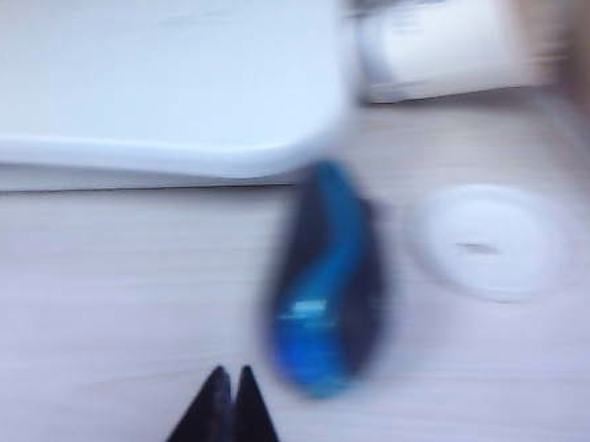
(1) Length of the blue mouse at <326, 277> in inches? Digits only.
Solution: 3.1
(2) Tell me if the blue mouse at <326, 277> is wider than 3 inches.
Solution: No
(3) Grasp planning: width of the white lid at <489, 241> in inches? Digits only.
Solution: 2.6
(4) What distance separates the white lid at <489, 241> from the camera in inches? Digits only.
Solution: 11.2
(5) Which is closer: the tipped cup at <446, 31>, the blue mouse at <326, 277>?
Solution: blue mouse
